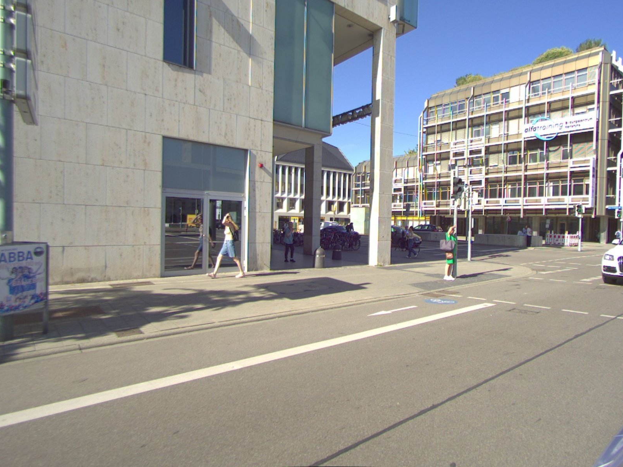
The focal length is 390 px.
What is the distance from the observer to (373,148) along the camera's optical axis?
15.5 m

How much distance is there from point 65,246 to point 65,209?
2.66ft

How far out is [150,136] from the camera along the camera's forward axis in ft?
32.6

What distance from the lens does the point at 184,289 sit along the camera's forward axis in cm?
865

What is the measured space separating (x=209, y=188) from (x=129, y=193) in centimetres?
206

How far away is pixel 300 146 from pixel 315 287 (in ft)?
21.4

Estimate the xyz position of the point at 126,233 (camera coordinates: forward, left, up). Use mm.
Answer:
(9692, 4518, -1)

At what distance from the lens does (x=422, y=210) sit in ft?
189

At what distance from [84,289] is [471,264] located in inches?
550

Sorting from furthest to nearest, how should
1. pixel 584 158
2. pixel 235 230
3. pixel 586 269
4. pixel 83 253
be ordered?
pixel 584 158, pixel 586 269, pixel 235 230, pixel 83 253

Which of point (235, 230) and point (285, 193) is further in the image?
point (285, 193)

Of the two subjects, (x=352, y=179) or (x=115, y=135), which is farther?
(x=352, y=179)

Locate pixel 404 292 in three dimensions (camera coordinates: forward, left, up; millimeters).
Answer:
(9545, -2336, -1405)

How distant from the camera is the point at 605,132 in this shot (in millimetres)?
40179

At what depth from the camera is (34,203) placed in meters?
8.57

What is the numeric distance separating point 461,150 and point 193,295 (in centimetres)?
5293

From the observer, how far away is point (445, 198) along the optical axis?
54.8m

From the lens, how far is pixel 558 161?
43.9 metres

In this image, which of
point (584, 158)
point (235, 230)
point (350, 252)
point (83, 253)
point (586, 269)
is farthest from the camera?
point (584, 158)

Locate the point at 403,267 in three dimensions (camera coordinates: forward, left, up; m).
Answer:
(14.25, -3.45, -1.22)

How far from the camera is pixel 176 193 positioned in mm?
10467

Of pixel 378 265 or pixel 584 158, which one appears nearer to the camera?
pixel 378 265

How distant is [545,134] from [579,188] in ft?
36.4
